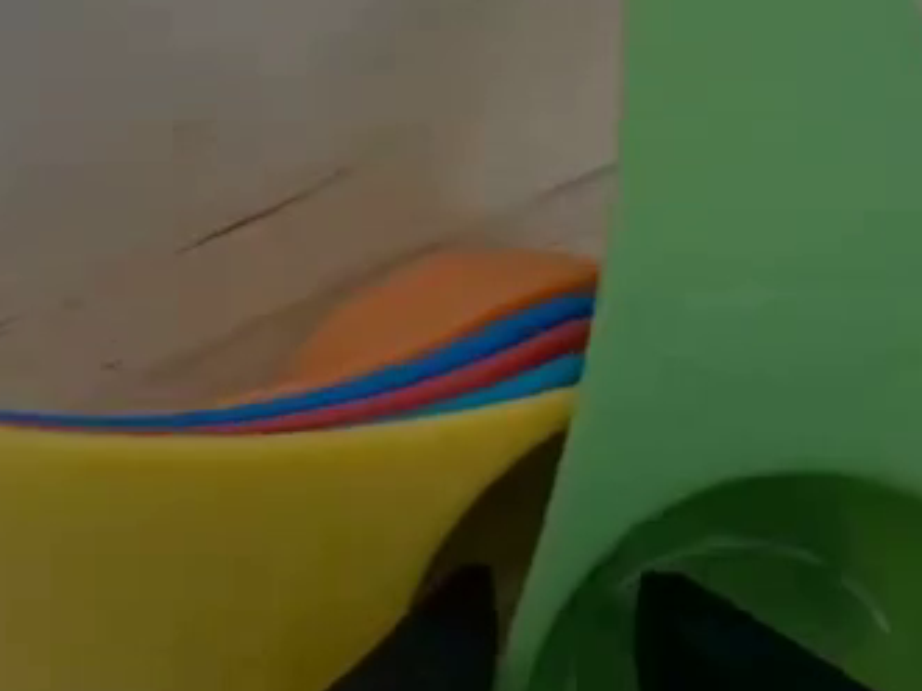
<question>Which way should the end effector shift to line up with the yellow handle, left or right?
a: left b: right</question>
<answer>a</answer>
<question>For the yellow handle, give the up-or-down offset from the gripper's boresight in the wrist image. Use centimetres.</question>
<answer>Up by 1.0cm</answer>
